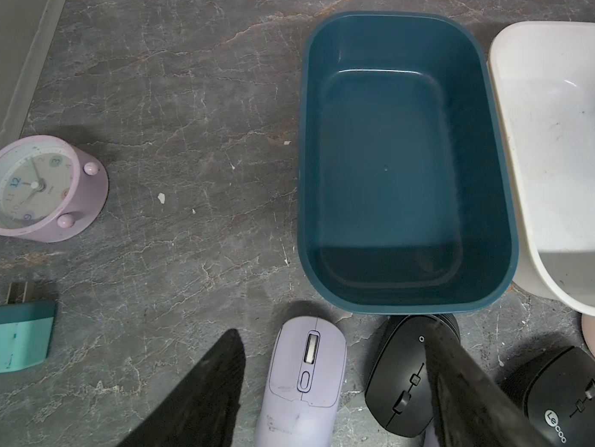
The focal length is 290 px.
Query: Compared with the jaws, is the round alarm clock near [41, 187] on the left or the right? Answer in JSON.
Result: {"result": "left"}
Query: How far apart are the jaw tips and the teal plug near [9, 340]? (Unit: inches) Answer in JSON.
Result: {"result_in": 11.0}
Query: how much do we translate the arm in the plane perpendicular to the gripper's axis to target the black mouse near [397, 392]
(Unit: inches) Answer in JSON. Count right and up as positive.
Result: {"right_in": 1.9, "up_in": -5.6}
